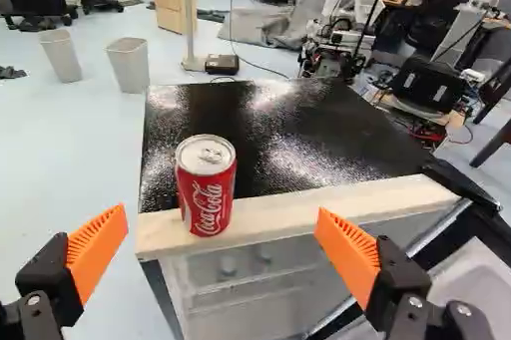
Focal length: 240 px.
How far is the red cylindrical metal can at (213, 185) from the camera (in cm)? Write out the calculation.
Actual span ≈ 5.8 cm
Opposite edges: (177, 185), (234, 185)
Span in the image = 234 - 177 = 57 px
Depth = focal length * actual span / span in the image = 240 * 5.8 / 57 = 24.4 cm
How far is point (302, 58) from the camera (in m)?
2.173
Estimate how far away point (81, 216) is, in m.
1.169
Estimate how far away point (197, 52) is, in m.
2.951
